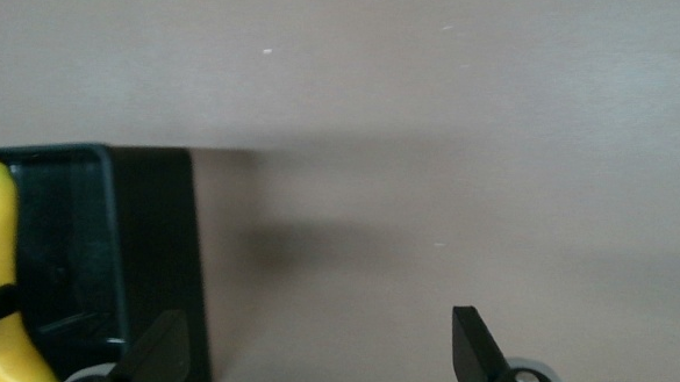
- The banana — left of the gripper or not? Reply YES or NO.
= YES
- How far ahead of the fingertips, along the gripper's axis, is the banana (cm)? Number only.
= 9.5
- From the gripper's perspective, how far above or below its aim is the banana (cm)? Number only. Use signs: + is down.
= 8.2
